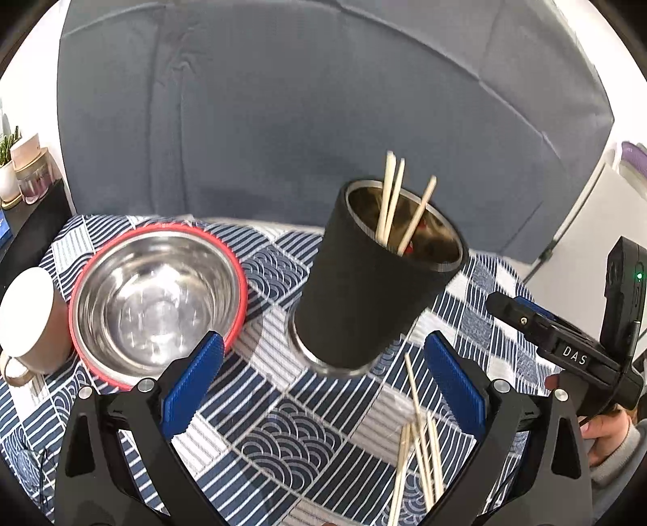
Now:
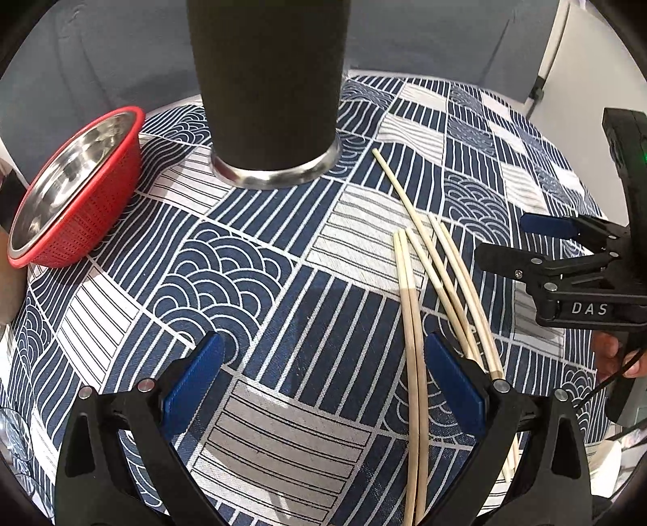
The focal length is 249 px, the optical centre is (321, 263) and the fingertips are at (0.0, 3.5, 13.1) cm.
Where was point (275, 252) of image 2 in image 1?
[333, 431]
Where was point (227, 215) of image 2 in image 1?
[302, 395]
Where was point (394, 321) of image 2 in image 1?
[390, 477]
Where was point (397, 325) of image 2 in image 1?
[391, 479]
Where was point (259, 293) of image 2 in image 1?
[320, 455]
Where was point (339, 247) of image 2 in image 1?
[370, 432]
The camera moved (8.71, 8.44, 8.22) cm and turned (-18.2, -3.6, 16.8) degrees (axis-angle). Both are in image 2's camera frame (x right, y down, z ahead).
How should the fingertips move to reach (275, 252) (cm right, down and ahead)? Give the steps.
In image 1: (333, 431)
Lens distortion: too large to triangulate
Estimated depth ≈ 15.0 cm
Right of the camera = (x - centre x) * depth / focal length = (275 - 321) * 15.0 / 249 = -2.8 cm
Down from the camera = (y - centre y) * depth / focal length = (252 - 263) * 15.0 / 249 = -0.7 cm
From the fingertips = (right, down, depth) - fingertips = (-2.8, -0.7, 15.0) - (0.0, 3.5, 13.1) = (-2.8, -4.2, 1.9) cm
Between the fingers? no
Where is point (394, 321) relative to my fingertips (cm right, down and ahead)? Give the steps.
In image 1: (390, 477)
Lens distortion: too large to triangulate
Estimated depth ≈ 13.3 cm
Right of the camera = (x - centre x) * depth / focal length = (394 - 321) * 13.3 / 249 = 3.9 cm
Down from the camera = (y - centre y) * depth / focal length = (321 - 263) * 13.3 / 249 = 3.1 cm
From the fingertips = (right, down, depth) - fingertips = (3.9, 3.1, 13.3) - (0.0, 3.5, 13.1) = (3.9, -0.4, 0.2) cm
Between the fingers? maybe
